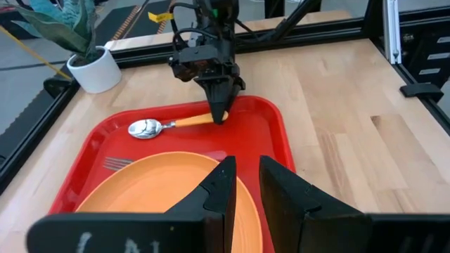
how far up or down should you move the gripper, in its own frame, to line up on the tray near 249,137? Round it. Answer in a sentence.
Shift 0.09 m down.
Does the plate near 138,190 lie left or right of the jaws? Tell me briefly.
Going by the photo, left.
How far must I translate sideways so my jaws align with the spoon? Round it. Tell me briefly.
Roughly 0.16 m to the left for the spoon.
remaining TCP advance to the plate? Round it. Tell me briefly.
0.18 m.
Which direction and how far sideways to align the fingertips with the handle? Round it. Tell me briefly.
From here, 0.05 m to the left.
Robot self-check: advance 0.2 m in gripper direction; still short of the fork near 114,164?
Yes.
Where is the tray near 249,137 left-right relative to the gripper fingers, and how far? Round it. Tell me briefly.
About 0.03 m to the right.
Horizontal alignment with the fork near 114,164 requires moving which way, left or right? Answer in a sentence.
The answer is left.
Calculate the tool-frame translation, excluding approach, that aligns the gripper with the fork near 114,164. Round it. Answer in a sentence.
It's 0.20 m to the left and 0.13 m down.
